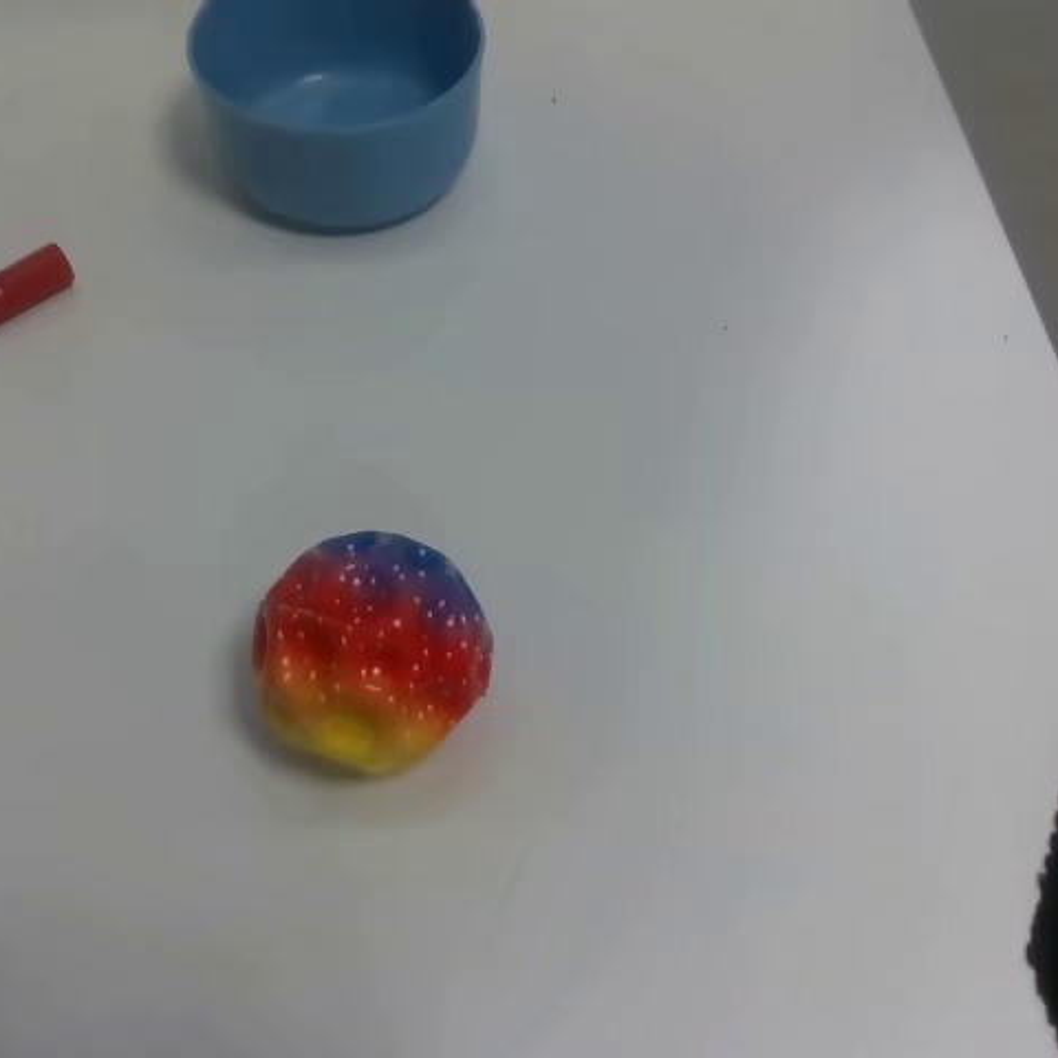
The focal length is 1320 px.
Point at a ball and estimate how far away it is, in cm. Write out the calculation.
Pixel: (371, 651)
Edges: (282, 737), (454, 566)
Apparent size = √((454 − 282)² + (737 − 566)²) = 243 px
Real size ≈ 6.8 cm
Distance from the camera = focal length × real size ÷ apparent size = 1320 × 6.8 ÷ 243 = 36.9 cm
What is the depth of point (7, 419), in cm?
46.8
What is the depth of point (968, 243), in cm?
52.5
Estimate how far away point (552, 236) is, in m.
0.53
